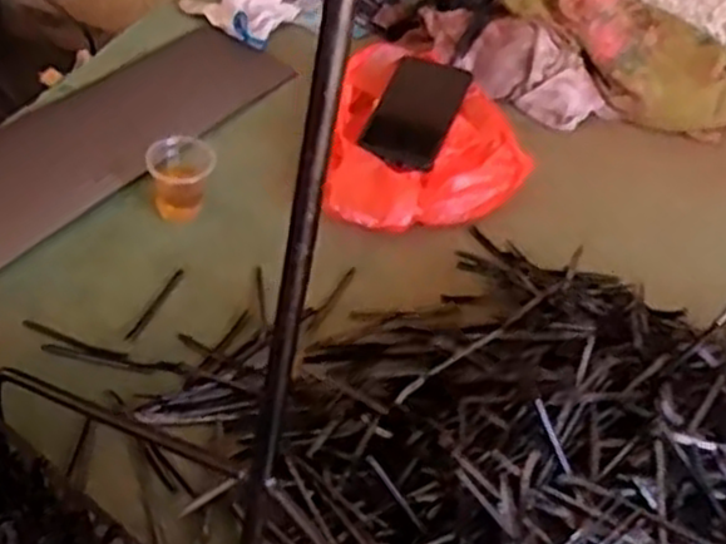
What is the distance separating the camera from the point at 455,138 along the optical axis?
0.894m

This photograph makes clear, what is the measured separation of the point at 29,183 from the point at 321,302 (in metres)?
0.313

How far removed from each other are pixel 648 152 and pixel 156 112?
20.13 inches

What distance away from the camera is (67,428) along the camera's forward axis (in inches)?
24.75

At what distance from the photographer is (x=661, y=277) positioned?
867mm

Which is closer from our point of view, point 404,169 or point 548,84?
point 404,169

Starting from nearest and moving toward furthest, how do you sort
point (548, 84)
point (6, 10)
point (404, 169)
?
point (404, 169) → point (548, 84) → point (6, 10)

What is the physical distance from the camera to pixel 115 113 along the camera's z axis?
906mm

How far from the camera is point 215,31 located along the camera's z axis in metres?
1.033

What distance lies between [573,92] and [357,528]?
55.3 cm

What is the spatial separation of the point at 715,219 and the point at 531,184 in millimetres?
173

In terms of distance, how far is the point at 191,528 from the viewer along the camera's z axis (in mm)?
613

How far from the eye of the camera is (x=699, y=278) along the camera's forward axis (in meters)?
0.875

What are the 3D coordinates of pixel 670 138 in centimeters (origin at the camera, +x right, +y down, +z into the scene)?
(31.0, -14.2, 99.3)

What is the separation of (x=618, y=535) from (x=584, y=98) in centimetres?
54.7

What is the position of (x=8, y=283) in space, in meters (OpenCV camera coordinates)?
(-0.298, 0.011, 0.719)

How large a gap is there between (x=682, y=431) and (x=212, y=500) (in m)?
0.296

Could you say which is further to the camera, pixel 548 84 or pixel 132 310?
pixel 548 84

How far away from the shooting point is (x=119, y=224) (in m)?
0.798

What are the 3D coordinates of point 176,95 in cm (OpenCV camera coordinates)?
(-20.5, -19.3, 94.9)

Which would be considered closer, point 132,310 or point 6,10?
point 132,310

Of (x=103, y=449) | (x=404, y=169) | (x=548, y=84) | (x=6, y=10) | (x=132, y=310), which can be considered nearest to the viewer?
(x=103, y=449)

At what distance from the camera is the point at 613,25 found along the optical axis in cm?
101.0
